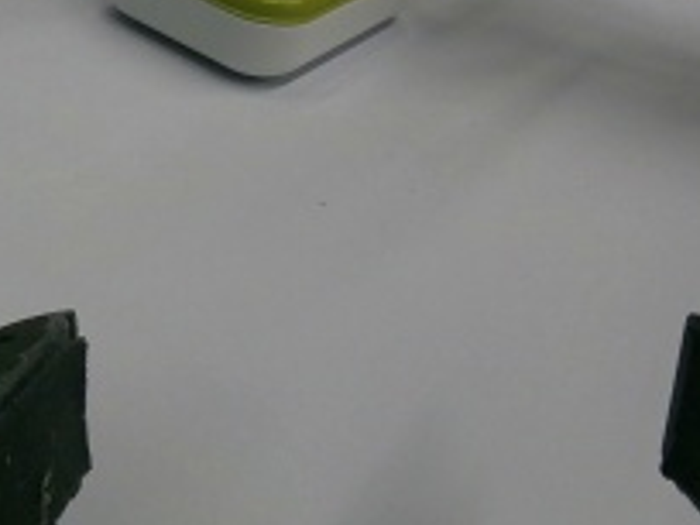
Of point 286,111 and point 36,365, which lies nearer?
point 36,365

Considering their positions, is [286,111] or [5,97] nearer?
[5,97]

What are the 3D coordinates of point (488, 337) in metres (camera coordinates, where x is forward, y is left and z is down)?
(0.226, -0.042, 0.023)

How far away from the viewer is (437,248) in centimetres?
25.2

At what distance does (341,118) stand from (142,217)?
0.102 meters

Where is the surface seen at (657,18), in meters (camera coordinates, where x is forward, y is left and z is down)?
(0.471, -0.186, -0.148)

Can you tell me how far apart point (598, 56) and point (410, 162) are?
6.92 inches

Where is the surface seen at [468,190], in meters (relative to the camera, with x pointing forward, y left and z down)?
(0.283, -0.044, -0.027)

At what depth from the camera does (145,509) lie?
6.24 inches

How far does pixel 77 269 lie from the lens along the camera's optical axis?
20.6cm

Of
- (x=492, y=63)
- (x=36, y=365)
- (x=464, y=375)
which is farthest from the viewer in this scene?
(x=492, y=63)

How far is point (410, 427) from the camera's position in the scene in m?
0.194

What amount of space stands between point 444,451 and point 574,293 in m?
0.088

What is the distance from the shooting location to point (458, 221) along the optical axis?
0.875ft

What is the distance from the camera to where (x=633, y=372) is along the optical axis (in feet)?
0.758

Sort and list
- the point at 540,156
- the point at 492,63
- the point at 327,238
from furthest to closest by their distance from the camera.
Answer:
the point at 492,63 > the point at 540,156 > the point at 327,238

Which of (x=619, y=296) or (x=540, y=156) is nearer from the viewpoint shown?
(x=619, y=296)

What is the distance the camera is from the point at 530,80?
36.5 cm

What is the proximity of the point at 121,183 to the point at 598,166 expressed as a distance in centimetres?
19.6

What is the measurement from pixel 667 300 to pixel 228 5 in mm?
190

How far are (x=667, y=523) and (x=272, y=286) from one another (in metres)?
0.124

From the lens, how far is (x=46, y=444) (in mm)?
80

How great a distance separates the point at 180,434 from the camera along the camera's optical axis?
175 millimetres
